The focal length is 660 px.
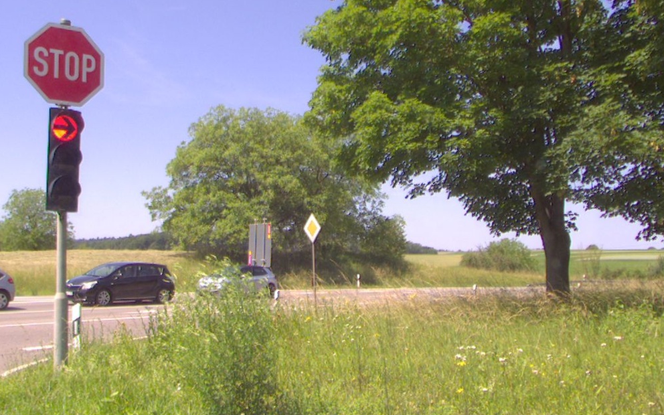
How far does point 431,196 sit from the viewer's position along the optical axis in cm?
1464

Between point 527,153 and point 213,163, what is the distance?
3638 centimetres

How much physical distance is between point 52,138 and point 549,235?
39.7 ft

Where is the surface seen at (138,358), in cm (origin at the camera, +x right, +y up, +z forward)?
(-221, -166, 730)

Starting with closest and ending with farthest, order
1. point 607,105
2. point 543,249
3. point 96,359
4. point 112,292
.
1. point 96,359
2. point 607,105
3. point 543,249
4. point 112,292

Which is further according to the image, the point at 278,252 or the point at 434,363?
the point at 278,252

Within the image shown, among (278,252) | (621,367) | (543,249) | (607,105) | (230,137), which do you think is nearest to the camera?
(621,367)

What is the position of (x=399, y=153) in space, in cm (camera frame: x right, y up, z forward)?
(156, 120, 1573)

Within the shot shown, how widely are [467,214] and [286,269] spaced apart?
3524 cm

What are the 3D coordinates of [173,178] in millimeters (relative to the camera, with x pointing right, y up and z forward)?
(-13730, 2388, 56378)

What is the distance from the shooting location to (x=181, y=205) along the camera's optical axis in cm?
5084

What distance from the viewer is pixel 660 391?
20.8ft

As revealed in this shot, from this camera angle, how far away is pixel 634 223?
17702 millimetres

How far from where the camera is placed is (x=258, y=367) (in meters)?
5.19

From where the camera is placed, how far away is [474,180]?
14549 mm

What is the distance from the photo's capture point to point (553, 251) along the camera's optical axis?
52.3 feet

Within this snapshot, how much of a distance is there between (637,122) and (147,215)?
43.9 m

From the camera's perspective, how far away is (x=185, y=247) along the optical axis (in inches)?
1923

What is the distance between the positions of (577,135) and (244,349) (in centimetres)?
912

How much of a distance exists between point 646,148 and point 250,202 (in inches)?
1545

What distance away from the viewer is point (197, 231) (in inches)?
1863

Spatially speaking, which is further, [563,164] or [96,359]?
[563,164]

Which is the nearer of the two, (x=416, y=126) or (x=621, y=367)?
(x=621, y=367)
